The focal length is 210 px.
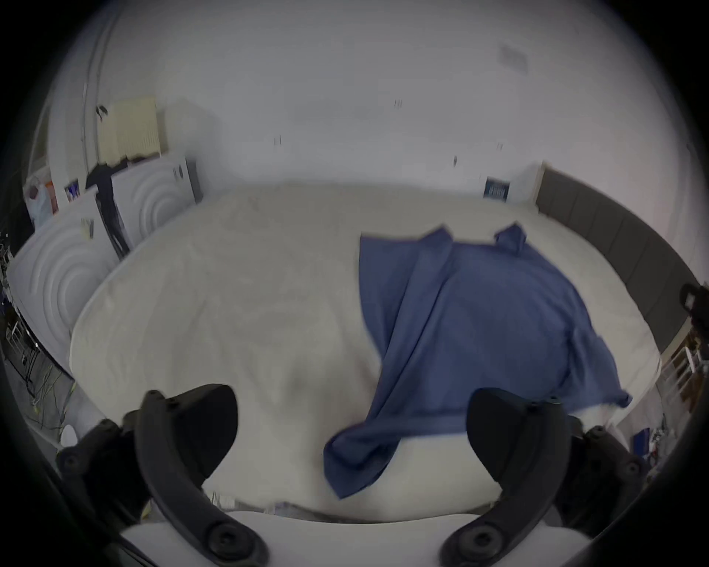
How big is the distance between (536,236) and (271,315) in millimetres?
885

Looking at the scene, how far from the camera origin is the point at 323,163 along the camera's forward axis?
1014 millimetres

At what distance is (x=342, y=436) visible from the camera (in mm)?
175

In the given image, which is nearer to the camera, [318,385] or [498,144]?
[318,385]

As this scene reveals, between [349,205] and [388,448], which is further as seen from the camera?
[349,205]

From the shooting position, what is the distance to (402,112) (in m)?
0.811

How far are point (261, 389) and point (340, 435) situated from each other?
0.360 ft

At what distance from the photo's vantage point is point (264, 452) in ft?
0.531

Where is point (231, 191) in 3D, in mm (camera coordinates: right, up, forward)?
(-651, 491, 921)

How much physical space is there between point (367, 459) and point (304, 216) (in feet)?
1.997

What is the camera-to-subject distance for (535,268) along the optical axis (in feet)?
1.333

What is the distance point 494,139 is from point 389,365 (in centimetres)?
130.6

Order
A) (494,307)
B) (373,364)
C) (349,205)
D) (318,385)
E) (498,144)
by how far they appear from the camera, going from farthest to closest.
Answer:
1. (498,144)
2. (349,205)
3. (494,307)
4. (373,364)
5. (318,385)

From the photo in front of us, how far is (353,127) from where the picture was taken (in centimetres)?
88.3

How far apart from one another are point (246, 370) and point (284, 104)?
3.995 feet

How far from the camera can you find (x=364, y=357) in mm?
261

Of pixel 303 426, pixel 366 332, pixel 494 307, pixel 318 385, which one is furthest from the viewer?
pixel 494 307

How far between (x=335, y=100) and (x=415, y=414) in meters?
1.235

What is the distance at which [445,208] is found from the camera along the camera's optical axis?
70.9 cm

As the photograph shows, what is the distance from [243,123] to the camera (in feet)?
2.784

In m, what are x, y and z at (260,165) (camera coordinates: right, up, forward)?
(-0.549, 0.693, 1.016)

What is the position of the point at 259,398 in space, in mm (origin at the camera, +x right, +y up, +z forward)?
(-113, -136, 210)

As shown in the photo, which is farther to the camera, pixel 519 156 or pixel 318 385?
pixel 519 156
